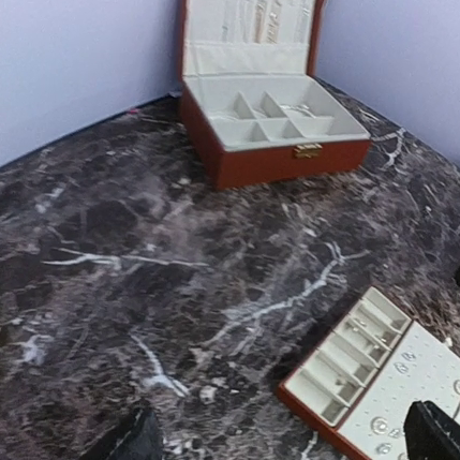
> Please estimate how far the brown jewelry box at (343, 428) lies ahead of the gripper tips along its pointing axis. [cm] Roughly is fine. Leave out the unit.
12
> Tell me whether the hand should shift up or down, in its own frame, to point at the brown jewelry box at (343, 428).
down
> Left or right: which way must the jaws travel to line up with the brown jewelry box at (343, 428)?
right
